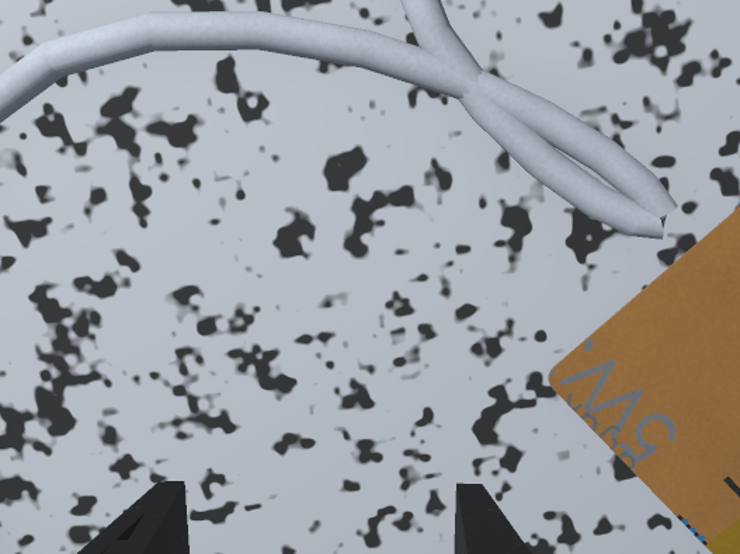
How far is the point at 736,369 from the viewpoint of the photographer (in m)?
0.184

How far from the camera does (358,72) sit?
170 millimetres

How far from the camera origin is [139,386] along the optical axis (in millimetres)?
186

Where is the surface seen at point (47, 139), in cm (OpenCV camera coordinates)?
(-6.0, -2.6, 17.3)

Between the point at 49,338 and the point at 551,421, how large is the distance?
10.3 cm

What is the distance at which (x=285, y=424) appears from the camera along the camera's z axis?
18.8cm

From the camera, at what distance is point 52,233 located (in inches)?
7.01

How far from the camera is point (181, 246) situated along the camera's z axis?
0.179 meters

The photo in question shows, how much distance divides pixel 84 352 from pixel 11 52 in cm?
5.8

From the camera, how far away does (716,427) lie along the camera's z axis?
0.615 ft

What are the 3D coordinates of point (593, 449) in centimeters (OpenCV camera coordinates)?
(4.7, 3.6, 19.0)

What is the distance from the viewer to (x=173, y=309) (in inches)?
7.16

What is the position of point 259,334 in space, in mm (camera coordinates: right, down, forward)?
(-22, 12, 183)

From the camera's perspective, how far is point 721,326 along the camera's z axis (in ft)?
0.597
